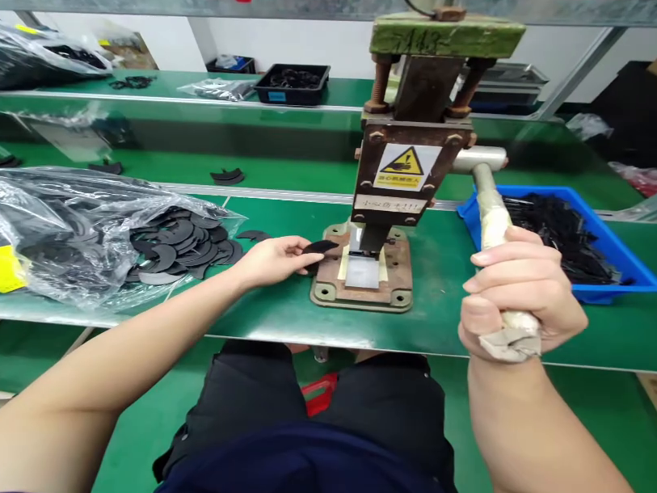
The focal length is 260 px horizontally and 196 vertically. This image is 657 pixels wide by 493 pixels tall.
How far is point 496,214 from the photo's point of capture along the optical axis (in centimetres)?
23.1

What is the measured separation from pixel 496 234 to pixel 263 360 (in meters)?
0.54

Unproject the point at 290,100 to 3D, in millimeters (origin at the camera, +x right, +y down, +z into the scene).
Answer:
(-150, -762, 1052)

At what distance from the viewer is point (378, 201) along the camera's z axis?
0.28 meters

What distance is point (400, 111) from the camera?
194 millimetres

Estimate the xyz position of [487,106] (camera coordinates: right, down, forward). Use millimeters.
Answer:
(579, -679, 982)

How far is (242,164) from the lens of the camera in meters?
2.98

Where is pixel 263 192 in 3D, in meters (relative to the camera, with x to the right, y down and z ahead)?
(-0.147, -0.158, 0.583)

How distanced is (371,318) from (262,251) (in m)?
0.22

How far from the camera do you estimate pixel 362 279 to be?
39.3 cm

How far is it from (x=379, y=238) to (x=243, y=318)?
0.27 metres

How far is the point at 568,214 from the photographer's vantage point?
0.53 metres

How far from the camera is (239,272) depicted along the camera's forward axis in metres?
0.34

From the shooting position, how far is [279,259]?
0.36 meters

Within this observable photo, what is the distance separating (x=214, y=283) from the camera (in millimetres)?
317

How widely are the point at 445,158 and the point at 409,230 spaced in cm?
35.6
